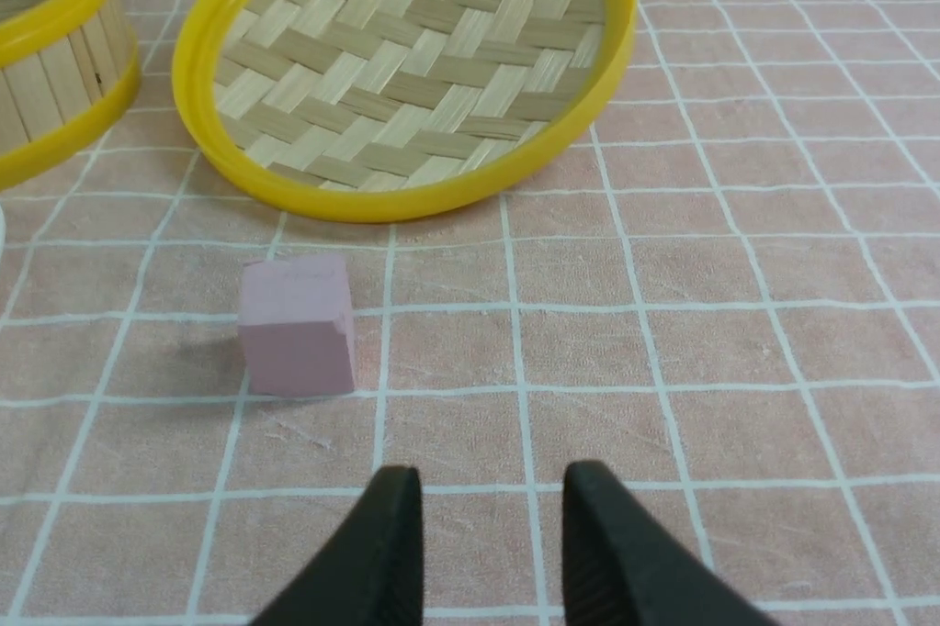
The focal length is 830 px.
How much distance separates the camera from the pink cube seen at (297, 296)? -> 272 mm.
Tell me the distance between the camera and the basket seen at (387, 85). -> 414 mm.
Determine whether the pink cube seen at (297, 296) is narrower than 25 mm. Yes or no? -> No.
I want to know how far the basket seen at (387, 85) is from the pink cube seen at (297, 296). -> 178 mm.
